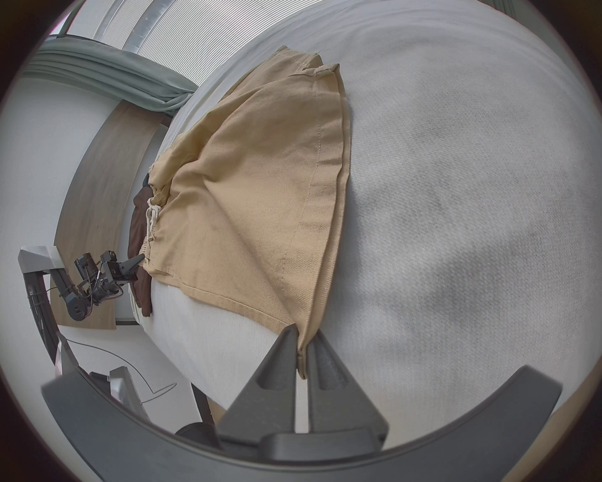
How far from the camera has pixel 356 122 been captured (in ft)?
0.344

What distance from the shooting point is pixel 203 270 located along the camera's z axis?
165 mm

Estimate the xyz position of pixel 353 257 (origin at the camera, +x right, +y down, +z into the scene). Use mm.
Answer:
(31, 10, 93)

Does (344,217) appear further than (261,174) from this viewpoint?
No

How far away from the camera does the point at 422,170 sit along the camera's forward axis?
0.077 m

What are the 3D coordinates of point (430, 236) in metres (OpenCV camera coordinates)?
(0.069, -0.003, 0.072)

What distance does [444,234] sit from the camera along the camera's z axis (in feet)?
0.223

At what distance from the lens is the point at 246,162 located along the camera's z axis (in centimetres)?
14.2

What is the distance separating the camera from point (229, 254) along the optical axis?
148mm

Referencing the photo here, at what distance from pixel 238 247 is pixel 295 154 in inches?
3.71

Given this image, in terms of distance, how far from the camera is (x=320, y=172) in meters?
0.107

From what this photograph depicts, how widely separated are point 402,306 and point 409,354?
28 mm

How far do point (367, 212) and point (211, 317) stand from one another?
0.603 ft

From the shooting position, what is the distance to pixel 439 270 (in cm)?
6.7

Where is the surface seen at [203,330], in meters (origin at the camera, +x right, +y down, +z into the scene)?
(-0.117, 0.108, 0.164)

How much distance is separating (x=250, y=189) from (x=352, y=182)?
0.277 ft

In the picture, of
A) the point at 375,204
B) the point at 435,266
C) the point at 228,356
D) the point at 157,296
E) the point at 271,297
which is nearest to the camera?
the point at 435,266

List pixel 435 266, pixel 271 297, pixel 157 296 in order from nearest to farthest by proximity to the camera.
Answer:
pixel 435 266 < pixel 271 297 < pixel 157 296

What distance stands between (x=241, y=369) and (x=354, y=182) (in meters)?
0.186

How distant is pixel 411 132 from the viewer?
0.082 meters

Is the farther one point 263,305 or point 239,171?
point 239,171

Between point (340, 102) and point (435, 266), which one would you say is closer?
point (435, 266)

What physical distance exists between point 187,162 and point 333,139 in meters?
0.232
